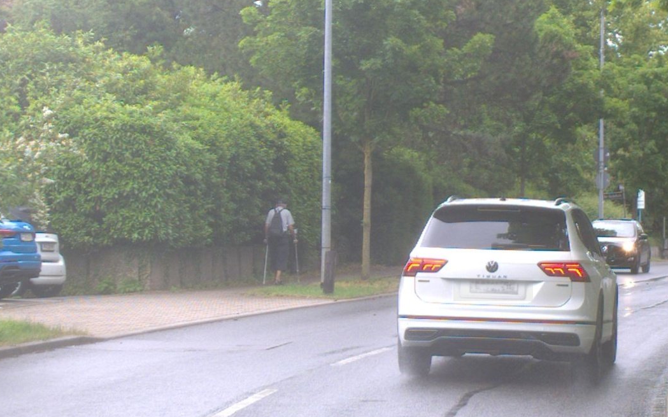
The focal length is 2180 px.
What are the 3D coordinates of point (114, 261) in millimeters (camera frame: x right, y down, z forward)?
(-3813, 910, 37799)

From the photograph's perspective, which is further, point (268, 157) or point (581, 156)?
point (581, 156)

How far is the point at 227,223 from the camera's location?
133 feet

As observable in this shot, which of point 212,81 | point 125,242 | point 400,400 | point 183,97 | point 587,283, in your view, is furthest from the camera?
point 212,81

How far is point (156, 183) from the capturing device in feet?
122

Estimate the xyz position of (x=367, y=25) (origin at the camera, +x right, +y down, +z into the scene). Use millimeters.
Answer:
(624, -3454, 41473)

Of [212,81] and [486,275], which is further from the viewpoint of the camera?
[212,81]

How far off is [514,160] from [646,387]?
36640mm

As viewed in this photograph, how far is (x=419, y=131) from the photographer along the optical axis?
47930mm

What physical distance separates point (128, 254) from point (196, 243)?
136 centimetres

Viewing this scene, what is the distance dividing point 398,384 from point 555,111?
40.7 meters

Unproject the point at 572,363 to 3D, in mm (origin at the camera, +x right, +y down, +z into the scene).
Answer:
(2080, 1337, 19008)

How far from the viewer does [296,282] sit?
39274 mm

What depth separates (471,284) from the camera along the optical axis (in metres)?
18.6

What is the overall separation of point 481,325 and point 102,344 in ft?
21.9

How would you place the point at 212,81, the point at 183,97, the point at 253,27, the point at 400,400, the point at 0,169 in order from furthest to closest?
the point at 253,27 > the point at 212,81 > the point at 183,97 > the point at 0,169 > the point at 400,400

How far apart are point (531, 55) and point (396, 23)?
342 inches

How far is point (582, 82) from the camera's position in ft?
169

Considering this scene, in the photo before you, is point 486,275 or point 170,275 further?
point 170,275

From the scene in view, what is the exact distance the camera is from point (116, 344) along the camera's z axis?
24.1 meters

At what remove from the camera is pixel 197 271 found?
39285 mm

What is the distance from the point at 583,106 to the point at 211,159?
79.5ft

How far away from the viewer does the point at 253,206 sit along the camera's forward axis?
4174 centimetres
